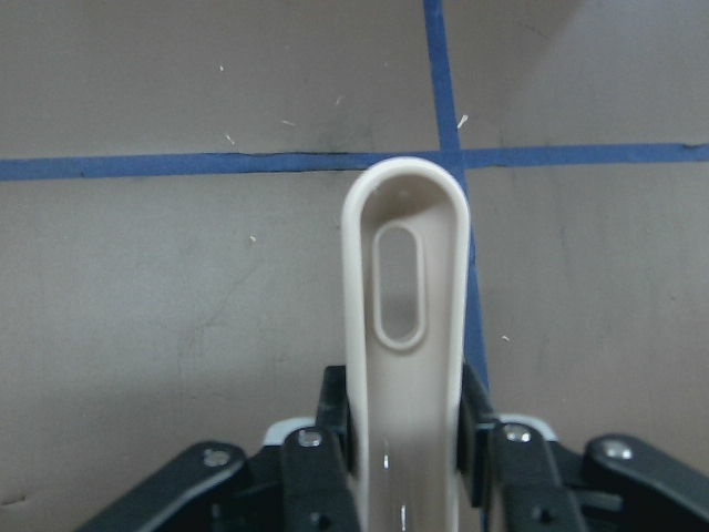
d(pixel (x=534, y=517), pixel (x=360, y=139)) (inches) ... 8
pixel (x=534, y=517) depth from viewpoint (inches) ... 3
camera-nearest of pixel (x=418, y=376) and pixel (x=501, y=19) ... pixel (x=418, y=376)
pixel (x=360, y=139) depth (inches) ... 10
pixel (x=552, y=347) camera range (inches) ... 9
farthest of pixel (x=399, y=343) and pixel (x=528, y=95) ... pixel (x=528, y=95)
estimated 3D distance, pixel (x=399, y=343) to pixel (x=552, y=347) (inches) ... 4
